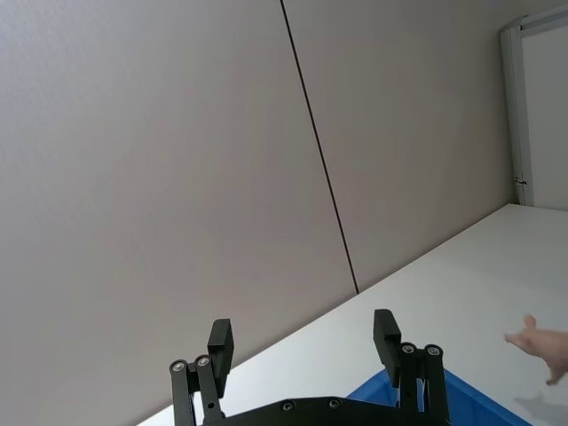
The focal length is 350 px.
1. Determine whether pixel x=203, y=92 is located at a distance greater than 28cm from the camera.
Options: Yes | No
Yes
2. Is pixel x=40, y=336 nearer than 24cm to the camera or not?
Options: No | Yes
No
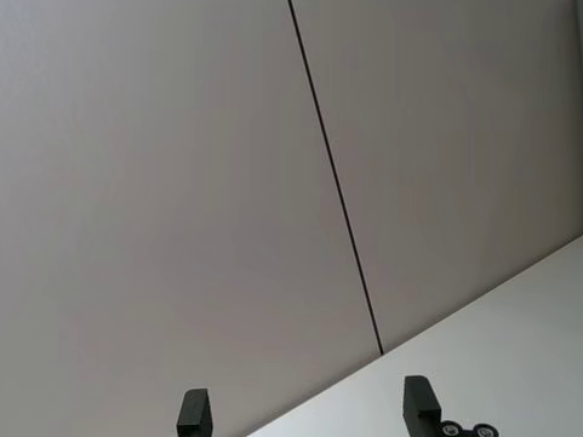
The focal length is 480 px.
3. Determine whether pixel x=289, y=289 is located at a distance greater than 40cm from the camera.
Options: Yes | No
Yes
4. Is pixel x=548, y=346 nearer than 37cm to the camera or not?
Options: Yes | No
No
